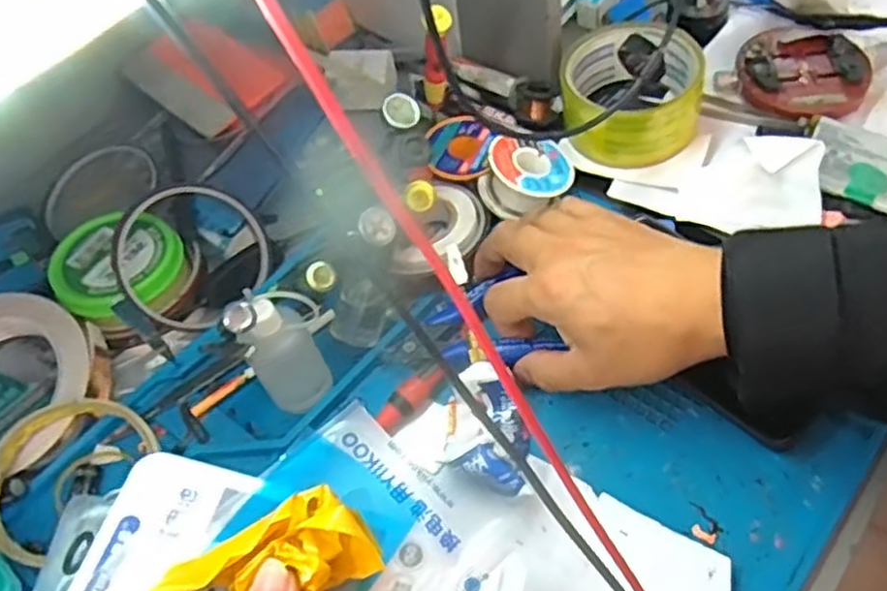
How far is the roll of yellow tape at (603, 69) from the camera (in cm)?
47.0
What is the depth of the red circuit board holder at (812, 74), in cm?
49.1
